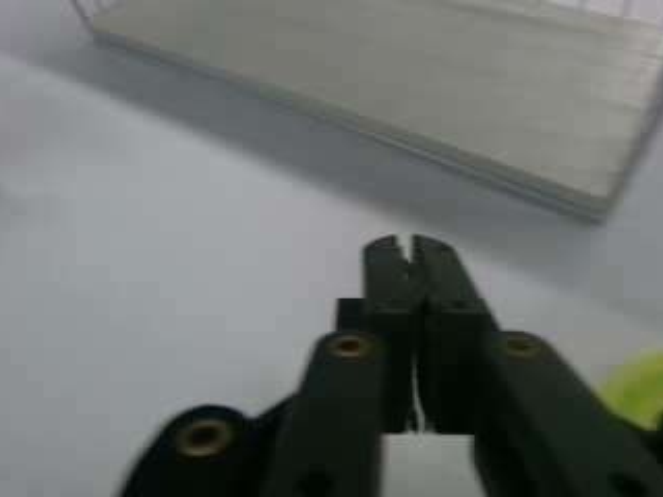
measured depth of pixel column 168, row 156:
28 centimeters.
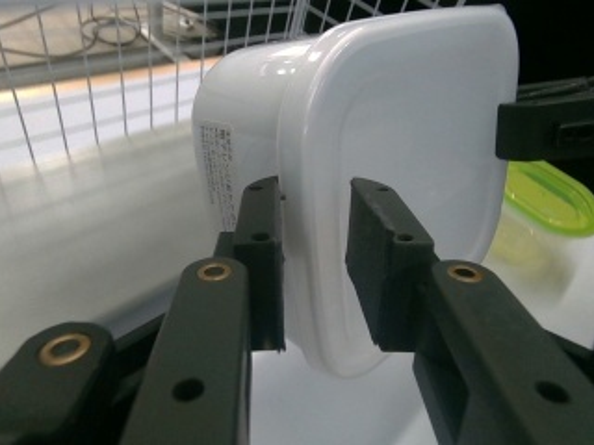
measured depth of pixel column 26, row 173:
30 centimeters.
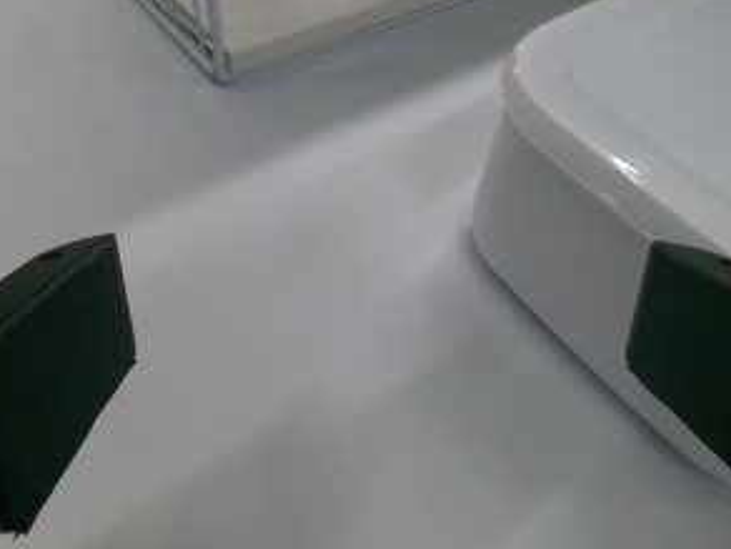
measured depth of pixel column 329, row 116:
22 centimeters.
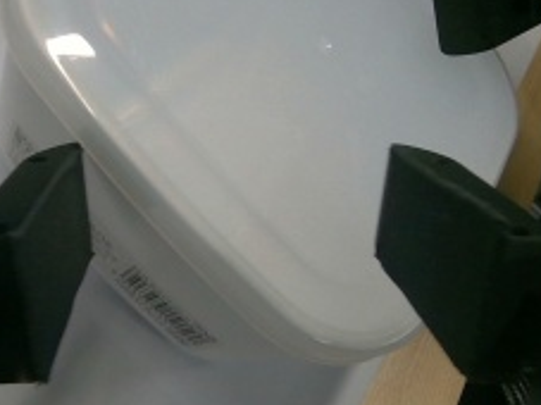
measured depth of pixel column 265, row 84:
12 centimeters.
